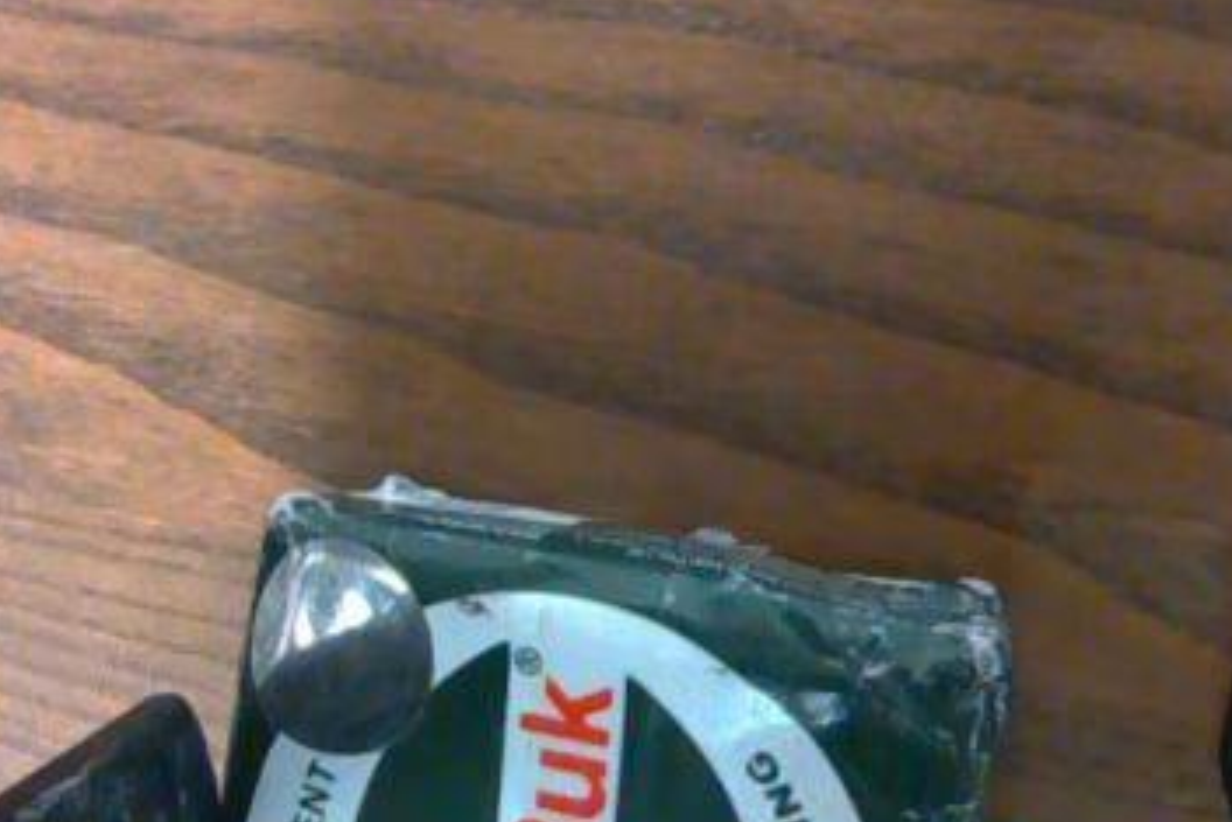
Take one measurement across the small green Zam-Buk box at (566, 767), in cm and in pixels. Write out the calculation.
Actual size ≈ 6.0 cm
Endpoints: (231, 731), (979, 813)
Apparent size = √((979 - 231)² + (813 - 731)²) = 752 px
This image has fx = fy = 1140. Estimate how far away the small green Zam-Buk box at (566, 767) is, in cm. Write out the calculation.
Depth = focal length · actual size / apparent size = 1140 · 6.0 / 752 = 9.1 cm
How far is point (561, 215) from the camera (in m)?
0.12
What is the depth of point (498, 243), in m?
0.12
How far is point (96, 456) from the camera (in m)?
0.13
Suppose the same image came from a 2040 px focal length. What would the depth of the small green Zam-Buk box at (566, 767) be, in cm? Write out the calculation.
Depth = focal length · actual size / apparent size = 2040 · 6.0 / 752 = 16.3 cm
